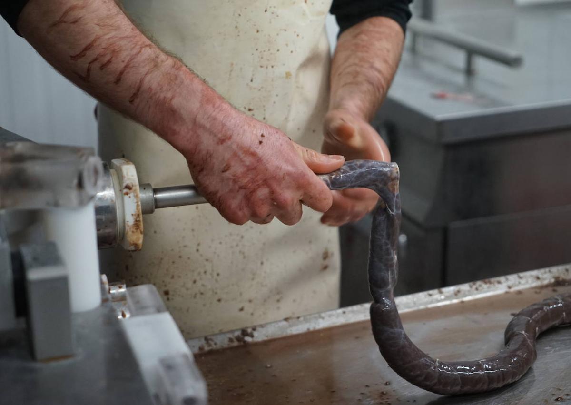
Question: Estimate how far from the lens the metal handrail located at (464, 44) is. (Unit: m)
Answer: 2.549 m

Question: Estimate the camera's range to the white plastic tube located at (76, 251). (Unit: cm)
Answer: 114.4 cm

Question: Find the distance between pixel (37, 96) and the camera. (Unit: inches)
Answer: 91.9 in

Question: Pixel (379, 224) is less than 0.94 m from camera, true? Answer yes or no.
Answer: no

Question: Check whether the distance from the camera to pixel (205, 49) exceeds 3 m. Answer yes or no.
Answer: no

